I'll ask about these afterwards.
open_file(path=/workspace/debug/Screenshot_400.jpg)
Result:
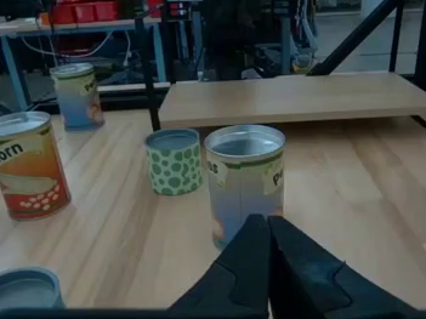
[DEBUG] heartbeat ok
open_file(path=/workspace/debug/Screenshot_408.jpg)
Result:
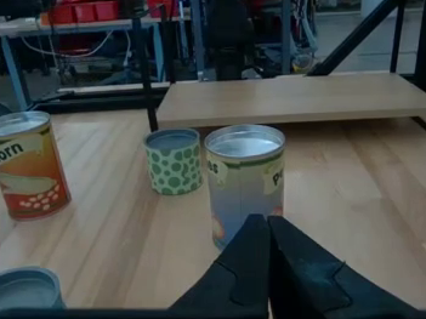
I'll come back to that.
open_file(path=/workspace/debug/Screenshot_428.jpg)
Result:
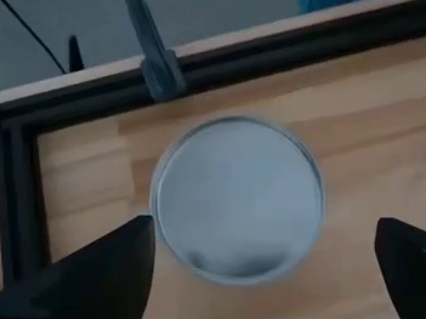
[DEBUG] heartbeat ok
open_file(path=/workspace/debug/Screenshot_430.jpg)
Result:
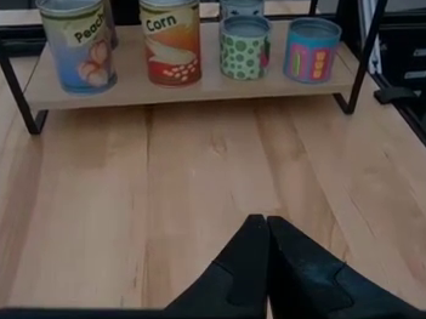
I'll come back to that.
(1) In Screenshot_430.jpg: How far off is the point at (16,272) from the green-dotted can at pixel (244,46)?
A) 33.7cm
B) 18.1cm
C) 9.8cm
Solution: A
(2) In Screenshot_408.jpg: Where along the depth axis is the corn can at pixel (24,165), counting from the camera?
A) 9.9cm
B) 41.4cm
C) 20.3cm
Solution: B
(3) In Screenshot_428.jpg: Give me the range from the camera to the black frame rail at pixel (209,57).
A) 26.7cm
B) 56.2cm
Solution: A
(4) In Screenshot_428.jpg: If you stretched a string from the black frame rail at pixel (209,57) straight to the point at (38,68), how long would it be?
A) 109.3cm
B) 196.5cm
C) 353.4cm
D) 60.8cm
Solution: A
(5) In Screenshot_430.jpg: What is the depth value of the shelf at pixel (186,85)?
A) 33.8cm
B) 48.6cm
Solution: B
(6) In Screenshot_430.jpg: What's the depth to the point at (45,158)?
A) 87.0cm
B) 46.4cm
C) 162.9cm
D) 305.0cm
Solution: B
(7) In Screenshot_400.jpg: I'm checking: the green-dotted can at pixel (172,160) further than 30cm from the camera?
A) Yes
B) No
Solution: A
